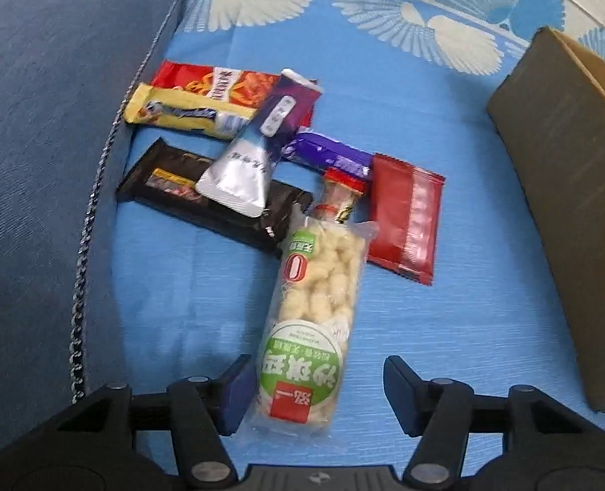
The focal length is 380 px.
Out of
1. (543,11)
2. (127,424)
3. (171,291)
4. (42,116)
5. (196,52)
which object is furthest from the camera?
(543,11)

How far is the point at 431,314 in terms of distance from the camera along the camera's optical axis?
22.8 cm

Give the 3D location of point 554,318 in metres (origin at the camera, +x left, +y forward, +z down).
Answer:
(-0.204, 0.248, 0.056)

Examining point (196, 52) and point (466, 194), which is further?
point (196, 52)

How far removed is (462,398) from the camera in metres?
0.09

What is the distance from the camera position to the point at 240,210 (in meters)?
0.21

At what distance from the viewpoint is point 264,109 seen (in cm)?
25.2

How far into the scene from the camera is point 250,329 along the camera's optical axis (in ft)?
0.66

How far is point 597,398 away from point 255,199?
29.3 centimetres

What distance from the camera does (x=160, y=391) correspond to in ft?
0.57

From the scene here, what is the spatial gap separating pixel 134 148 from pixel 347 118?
0.18 meters

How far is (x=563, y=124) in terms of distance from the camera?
260 mm

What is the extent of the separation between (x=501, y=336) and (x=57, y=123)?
0.959ft

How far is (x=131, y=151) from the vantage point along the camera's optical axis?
10.14 inches

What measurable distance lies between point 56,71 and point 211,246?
13.7 centimetres

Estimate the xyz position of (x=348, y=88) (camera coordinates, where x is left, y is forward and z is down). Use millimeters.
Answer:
(-43, 338, -153)

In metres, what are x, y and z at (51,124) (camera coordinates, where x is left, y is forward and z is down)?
(0.109, 0.129, -0.054)

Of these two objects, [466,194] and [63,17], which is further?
[466,194]

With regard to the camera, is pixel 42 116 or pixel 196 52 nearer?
pixel 42 116

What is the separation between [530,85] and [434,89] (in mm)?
110

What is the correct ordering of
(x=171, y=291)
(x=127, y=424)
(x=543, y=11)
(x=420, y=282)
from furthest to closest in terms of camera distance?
(x=543, y=11) → (x=420, y=282) → (x=171, y=291) → (x=127, y=424)

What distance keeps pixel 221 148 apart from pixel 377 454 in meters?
0.23

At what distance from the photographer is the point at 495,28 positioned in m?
0.49
